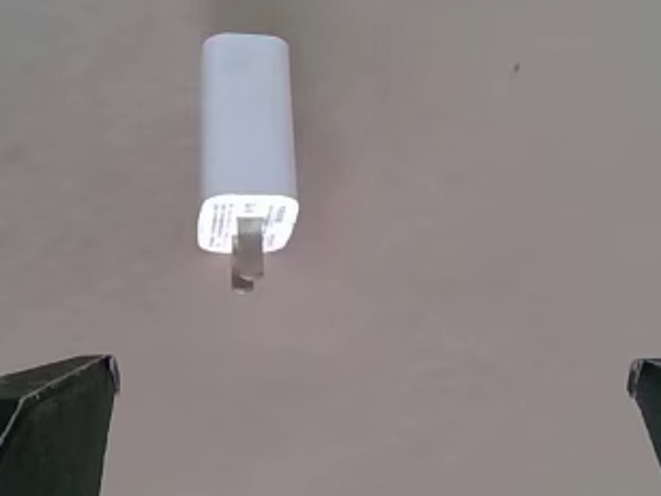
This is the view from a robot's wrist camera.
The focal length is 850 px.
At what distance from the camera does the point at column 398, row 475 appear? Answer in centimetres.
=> It's 23.3 cm away.
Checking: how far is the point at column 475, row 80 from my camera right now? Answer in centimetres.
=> Roughly 28.4 cm from the viewpoint.
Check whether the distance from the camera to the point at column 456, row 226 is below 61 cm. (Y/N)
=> Y.
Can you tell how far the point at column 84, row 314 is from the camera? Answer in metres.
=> 0.229 m from the camera.
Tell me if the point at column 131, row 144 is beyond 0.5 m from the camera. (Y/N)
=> N.
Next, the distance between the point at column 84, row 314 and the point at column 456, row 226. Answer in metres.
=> Best guess: 0.114 m.
